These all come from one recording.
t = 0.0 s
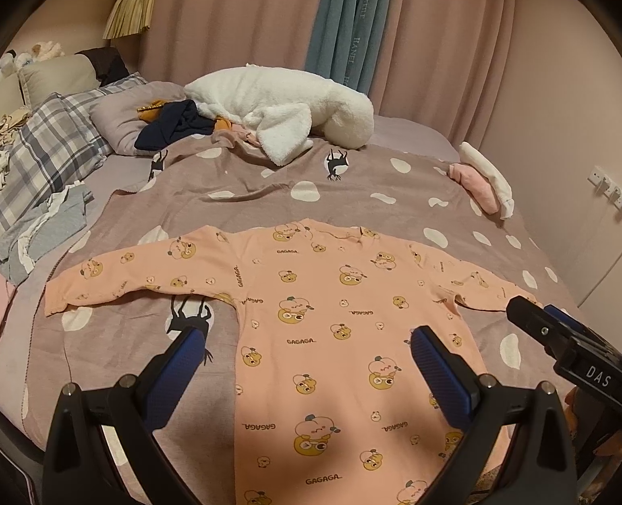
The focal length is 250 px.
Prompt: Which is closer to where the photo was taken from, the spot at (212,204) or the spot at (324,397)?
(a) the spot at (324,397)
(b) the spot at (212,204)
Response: a

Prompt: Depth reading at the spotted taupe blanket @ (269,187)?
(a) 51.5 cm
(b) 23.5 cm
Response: a

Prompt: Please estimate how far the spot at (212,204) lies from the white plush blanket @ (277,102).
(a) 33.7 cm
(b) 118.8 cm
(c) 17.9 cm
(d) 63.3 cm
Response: a

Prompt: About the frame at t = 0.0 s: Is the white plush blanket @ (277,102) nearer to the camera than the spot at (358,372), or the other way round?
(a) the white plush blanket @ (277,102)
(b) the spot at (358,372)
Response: b

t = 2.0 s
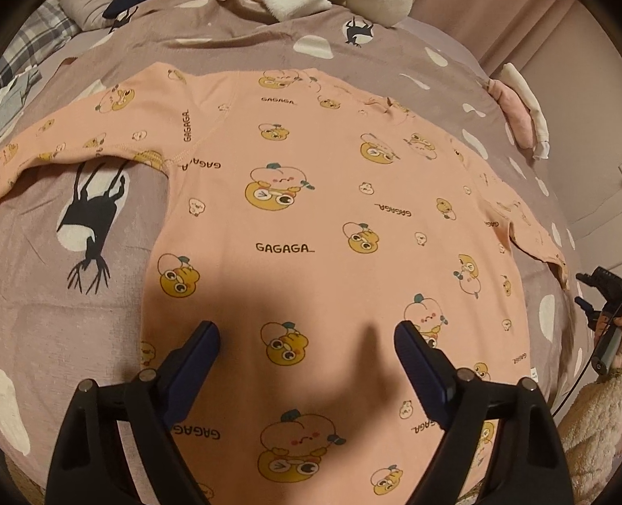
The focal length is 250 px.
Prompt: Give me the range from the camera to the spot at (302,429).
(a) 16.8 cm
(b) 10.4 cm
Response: b

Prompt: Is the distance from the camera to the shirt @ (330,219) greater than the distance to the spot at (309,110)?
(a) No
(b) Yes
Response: a

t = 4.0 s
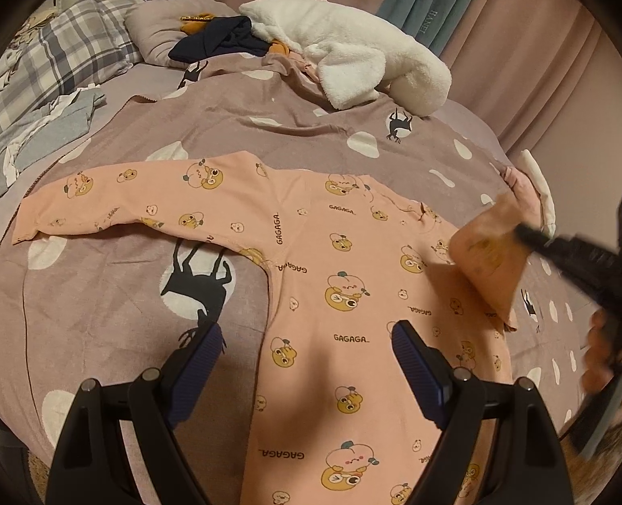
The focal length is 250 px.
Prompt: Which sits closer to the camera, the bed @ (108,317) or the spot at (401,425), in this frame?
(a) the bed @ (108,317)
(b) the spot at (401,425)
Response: a

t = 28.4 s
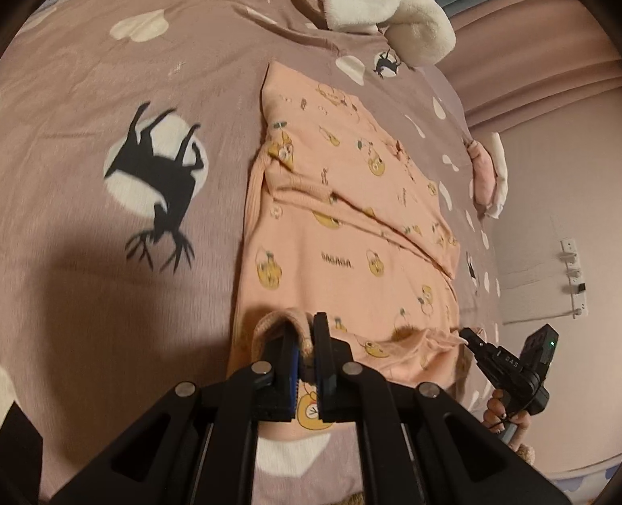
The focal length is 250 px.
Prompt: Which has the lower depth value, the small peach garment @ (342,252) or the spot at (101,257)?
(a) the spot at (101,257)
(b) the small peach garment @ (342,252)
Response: a

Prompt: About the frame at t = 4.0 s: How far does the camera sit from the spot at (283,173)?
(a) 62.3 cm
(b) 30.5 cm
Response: b

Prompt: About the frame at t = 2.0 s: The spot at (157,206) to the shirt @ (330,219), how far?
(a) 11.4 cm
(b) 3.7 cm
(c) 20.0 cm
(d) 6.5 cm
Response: a

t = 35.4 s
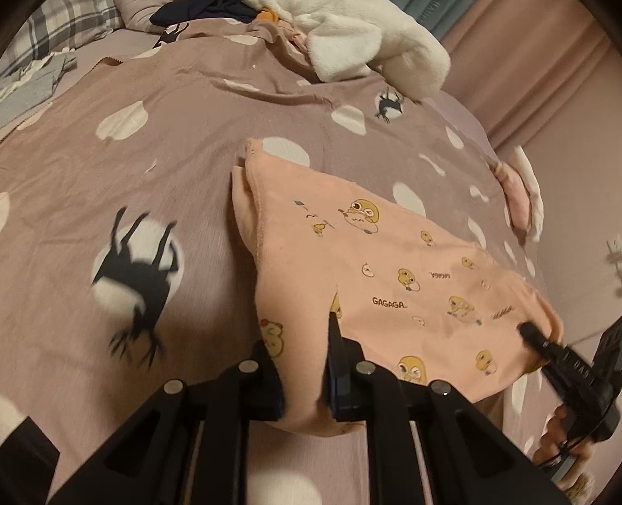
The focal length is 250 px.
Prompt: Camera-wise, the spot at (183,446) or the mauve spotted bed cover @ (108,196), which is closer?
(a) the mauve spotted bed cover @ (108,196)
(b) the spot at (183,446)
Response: b

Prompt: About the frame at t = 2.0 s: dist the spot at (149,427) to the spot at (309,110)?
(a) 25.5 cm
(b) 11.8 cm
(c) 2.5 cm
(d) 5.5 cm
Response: a

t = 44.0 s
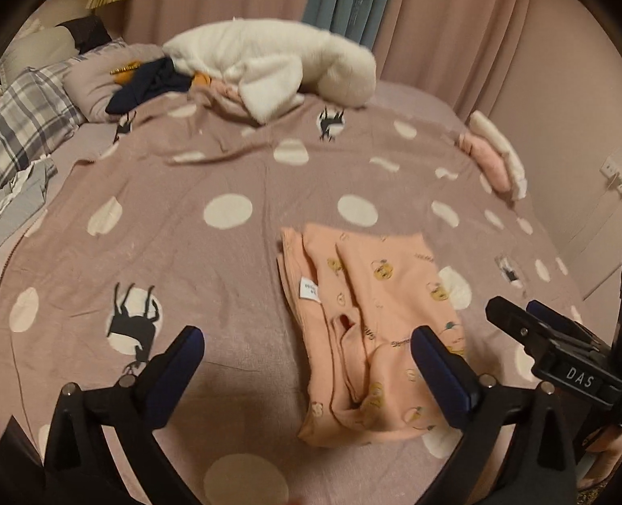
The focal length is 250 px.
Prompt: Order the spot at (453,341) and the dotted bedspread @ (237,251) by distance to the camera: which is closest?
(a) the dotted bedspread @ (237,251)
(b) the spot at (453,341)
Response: b

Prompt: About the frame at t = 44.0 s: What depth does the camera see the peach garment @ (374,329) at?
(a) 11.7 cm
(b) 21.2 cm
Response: b

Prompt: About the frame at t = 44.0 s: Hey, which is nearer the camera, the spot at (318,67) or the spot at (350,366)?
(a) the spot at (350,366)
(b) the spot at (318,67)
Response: a

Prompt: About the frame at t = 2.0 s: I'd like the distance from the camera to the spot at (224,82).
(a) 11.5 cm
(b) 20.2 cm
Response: b

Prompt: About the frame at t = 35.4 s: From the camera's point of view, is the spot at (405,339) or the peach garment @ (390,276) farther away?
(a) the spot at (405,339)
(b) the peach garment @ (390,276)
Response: b

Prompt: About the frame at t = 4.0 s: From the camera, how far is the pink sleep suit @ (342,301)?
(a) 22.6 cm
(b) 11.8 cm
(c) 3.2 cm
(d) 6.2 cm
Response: a

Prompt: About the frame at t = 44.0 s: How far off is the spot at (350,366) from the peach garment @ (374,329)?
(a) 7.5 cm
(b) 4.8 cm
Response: b

